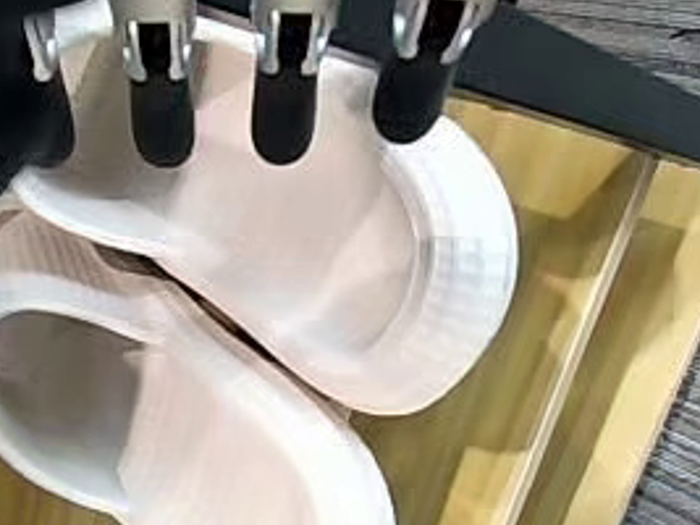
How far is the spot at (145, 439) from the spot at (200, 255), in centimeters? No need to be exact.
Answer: 8 cm
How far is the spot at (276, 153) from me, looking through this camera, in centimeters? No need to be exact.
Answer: 17 cm
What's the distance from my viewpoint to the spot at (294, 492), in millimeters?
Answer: 264 mm
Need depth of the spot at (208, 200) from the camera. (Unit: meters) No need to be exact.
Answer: 0.27 m
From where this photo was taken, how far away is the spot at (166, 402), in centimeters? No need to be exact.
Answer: 30 cm
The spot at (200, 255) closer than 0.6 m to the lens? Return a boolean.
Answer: true
